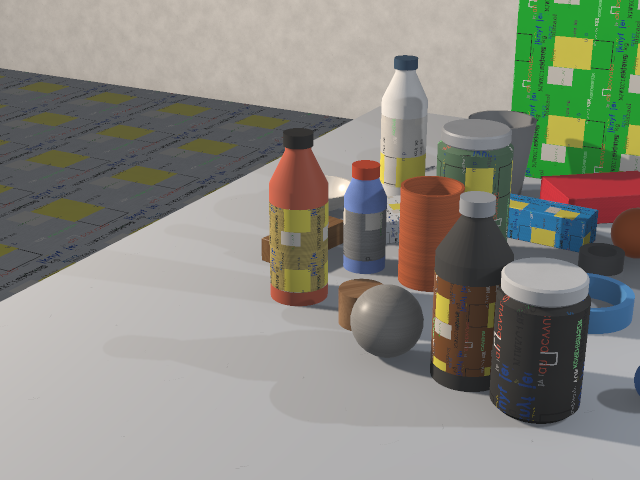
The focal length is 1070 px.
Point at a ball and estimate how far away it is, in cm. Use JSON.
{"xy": [387, 321], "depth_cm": 93.9}
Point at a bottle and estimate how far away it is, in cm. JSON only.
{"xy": [365, 220], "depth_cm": 112.9}
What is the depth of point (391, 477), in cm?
80.3
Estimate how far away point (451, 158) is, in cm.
112.4
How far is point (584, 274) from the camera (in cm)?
85.5
